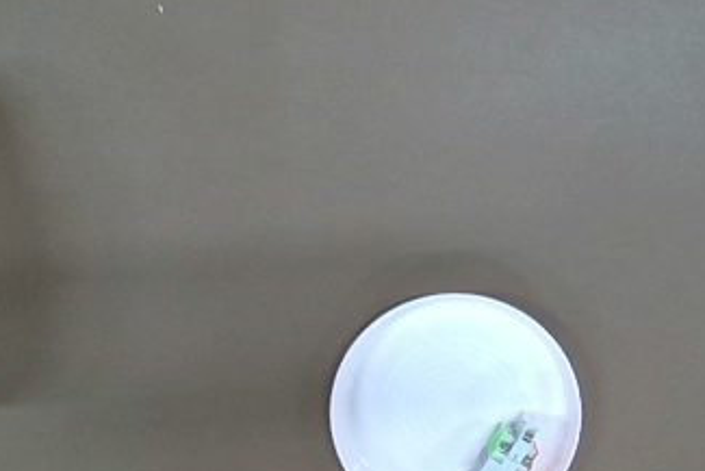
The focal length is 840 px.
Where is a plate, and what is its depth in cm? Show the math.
Pixel: (419, 383)
Edges: (330, 414), (582, 414)
Span in the image = 582 - 330 = 252 px
True span ≈ 18.5 cm
Depth = focal length * true span / span in the image = 840 * 18.5 / 252 = 61.7 cm
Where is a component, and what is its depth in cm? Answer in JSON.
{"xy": [502, 469], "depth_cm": 60.6}
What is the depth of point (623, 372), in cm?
62.4
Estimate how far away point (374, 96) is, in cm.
59.1
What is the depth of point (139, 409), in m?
0.637
